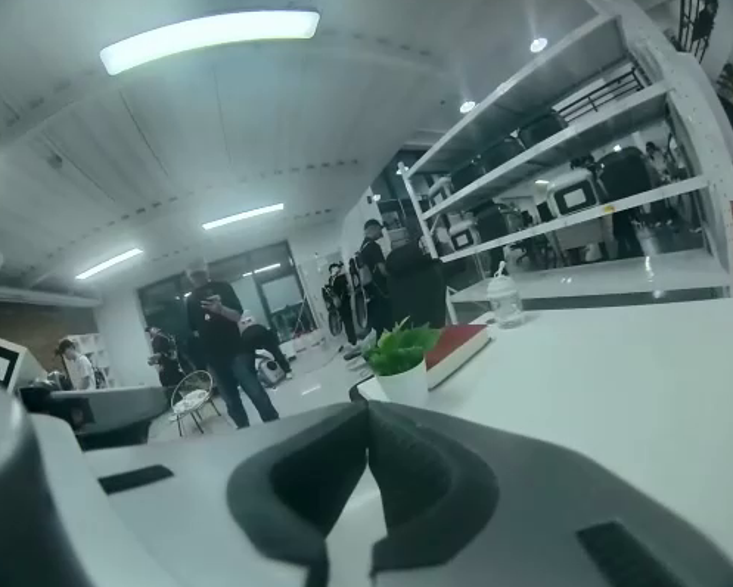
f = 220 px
**Question:** How far would I have to move to get from the spot at (446, 111) to the spot at (251, 307) in a straight line? Give it in metres. Round it.
**Answer:** 6.9

**Question:** From where this photo was taken, how far away is the spot at (263, 335)? Give it in metres. Round it.
**Answer:** 3.0

**Question:** How much is the distance from the spot at (186, 289) to the spot at (513, 145)? Give it in metres. Round it.
**Answer:** 5.5

**Question:** Work out how far the spot at (251, 307) is from the camera's viewpoint. Give it in metres. Round it.
**Answer:** 4.3

**Question:** How long would a straight line from the spot at (263, 335) to the spot at (334, 373) be? Give it in metres. Round it.
**Answer:** 1.2

**Question:** Is the spot at (446, 111) nearer to the camera than the spot at (186, 289), or the other way round?
**Answer:** spot at (186, 289)

**Question:** Is the spot at (334, 373) more than 1.8m from where the picture was taken?
**Answer:** Yes

